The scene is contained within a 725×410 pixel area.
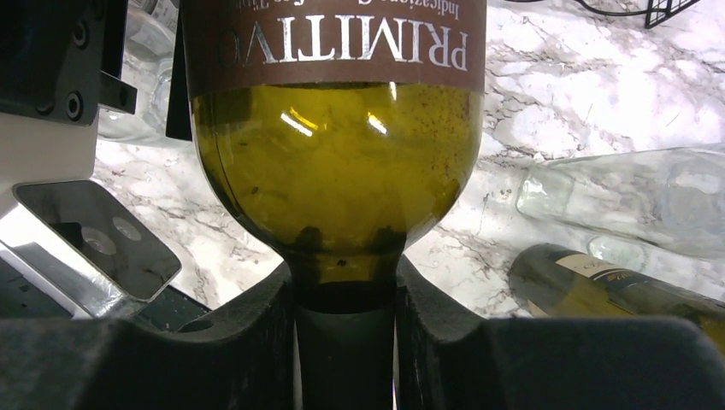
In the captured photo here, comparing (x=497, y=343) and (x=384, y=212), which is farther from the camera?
(x=384, y=212)

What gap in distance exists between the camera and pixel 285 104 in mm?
79

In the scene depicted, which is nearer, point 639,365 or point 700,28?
point 639,365

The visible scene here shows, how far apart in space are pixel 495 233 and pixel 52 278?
35.8 centimetres

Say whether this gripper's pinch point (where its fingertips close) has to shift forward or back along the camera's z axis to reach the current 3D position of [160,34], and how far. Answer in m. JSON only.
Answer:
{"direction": "forward", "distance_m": 0.102}

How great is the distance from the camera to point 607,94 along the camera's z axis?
0.363m

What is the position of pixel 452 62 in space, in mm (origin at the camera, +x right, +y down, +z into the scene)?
(21, -34, 88)

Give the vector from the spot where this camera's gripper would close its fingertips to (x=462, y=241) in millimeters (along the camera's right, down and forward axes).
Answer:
(105, 16, 229)

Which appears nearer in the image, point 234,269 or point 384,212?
point 384,212

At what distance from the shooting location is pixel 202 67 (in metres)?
0.086

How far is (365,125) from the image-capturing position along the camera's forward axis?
81 mm

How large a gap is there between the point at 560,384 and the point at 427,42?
7.3cm

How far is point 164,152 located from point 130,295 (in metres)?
0.326

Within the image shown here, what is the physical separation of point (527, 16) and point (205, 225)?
384 millimetres

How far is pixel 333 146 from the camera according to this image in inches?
3.19

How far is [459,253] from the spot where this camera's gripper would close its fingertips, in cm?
25.3

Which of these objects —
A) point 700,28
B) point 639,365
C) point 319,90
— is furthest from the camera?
point 700,28

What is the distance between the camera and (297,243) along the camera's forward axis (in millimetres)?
95

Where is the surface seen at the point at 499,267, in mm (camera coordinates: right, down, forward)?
(138, 62, 379)

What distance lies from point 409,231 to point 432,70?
40 millimetres

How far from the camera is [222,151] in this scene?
0.089m

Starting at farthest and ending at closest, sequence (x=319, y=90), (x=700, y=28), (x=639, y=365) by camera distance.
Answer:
(x=700, y=28)
(x=319, y=90)
(x=639, y=365)

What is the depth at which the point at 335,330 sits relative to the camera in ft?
0.343

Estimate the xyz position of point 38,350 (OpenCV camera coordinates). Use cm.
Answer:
(-2.9, 1.3, 3.3)

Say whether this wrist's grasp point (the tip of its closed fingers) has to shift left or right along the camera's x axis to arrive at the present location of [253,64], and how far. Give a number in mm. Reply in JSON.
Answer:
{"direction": "left", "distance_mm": 18}

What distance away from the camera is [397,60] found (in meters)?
0.080
